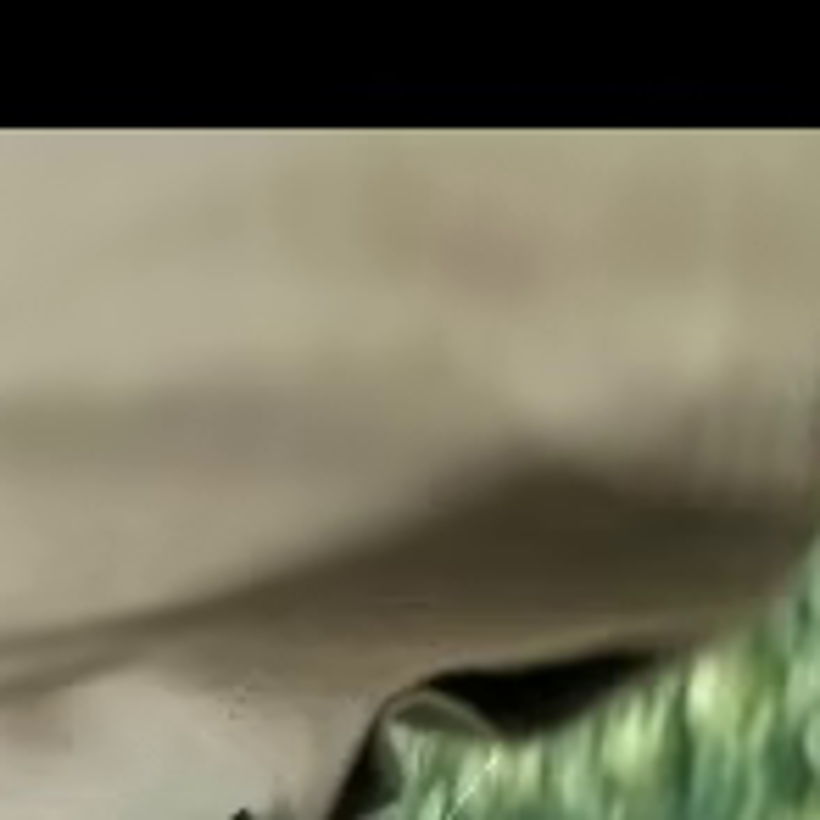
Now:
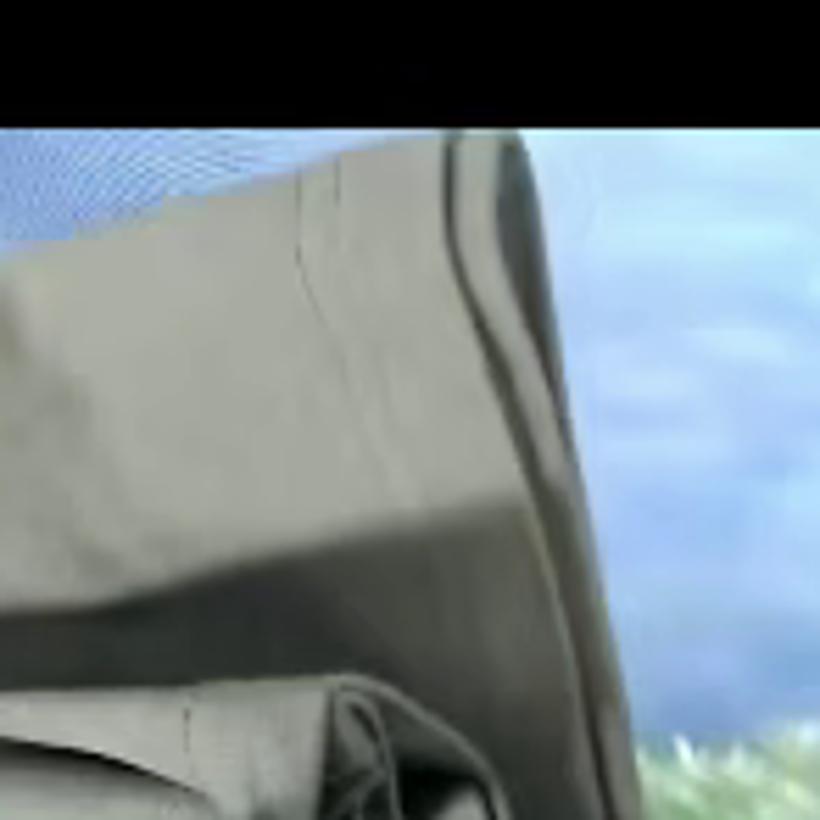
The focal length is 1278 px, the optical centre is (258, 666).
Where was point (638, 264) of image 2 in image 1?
out of view
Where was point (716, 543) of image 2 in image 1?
out of view
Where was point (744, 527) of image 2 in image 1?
out of view
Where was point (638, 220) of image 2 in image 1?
out of view
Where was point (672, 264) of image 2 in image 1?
out of view
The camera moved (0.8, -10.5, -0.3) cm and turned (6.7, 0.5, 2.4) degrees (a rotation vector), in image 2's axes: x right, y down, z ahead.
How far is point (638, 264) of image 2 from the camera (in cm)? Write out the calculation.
In image 1: out of view, so can't triangulate
Estimated depth ≈ 17.4 cm
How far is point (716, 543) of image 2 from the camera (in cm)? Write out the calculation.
In image 1: out of view, so can't triangulate
Estimated depth ≈ 18.3 cm
